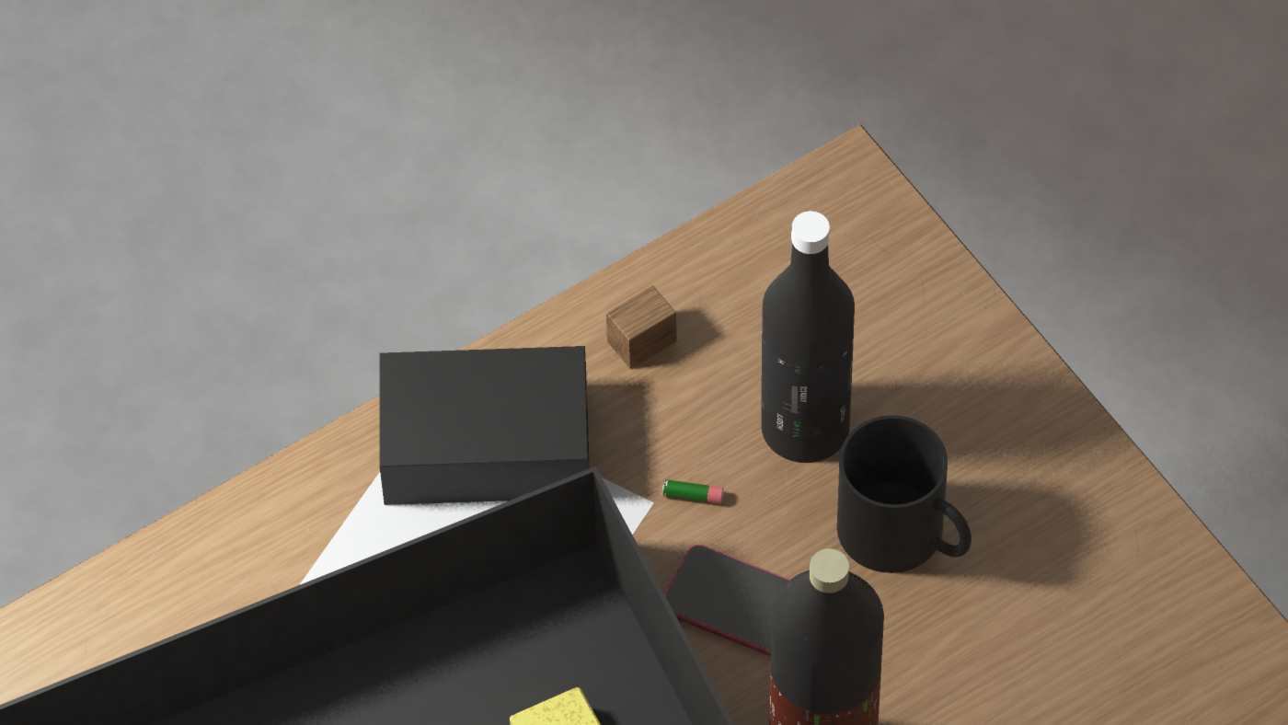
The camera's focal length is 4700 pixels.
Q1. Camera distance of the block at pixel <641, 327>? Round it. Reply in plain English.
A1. It's 4.0m away.

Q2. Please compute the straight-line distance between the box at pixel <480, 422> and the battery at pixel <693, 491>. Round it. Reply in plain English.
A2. It's about 0.2m.

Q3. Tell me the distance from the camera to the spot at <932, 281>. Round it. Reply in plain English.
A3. The depth is 4.1m.

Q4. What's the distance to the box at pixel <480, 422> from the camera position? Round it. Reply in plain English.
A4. Approximately 4.0m.

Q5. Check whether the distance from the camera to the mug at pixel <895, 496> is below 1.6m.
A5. No

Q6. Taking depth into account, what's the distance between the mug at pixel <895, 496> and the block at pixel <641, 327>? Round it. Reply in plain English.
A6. 0.3m

